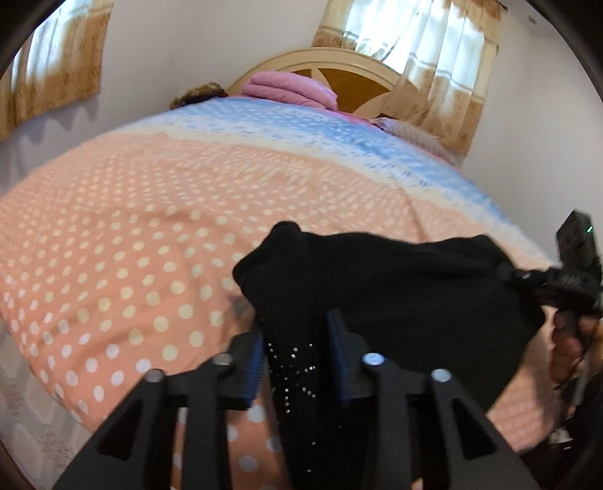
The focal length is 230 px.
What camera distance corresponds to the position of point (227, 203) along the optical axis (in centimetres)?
22.0

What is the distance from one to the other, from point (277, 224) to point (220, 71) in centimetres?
200.5

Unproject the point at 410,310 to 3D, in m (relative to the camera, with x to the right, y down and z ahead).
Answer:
(0.071, 0.033, 0.127)

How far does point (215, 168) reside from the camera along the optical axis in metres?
0.275

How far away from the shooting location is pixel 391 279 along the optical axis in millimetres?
137

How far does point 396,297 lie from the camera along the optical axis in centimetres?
13.1

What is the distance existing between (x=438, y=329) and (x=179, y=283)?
170 mm

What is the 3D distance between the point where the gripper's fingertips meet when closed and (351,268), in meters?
0.043

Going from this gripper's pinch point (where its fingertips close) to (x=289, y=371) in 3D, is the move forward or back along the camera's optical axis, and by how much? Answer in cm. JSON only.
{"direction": "back", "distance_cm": 4.2}

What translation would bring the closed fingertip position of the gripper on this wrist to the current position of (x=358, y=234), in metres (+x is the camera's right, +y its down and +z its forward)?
(0.043, -0.050, 0.020)

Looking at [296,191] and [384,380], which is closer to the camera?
[384,380]

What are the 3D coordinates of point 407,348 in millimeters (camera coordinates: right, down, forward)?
(63, 51, 111)

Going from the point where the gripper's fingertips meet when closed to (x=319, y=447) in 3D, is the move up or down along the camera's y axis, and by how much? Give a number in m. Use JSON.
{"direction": "down", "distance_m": 0.045}

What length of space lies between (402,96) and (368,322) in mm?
1854

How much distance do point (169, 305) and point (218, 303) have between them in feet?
0.105

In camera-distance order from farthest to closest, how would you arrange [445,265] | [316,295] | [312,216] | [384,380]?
1. [312,216]
2. [445,265]
3. [316,295]
4. [384,380]

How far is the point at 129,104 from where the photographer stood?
100.1 cm

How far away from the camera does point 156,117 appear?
48.2 centimetres

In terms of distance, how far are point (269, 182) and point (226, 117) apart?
44.4 cm

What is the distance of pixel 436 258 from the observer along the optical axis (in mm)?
158

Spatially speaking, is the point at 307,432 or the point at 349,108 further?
the point at 349,108

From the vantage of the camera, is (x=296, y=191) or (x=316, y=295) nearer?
(x=316, y=295)

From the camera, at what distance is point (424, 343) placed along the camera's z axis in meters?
0.113

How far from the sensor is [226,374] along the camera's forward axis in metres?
0.070

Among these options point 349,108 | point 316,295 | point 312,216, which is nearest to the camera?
point 316,295

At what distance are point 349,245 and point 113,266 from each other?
17.0 cm

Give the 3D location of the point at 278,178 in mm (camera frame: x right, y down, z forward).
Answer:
(-21, -103, 290)
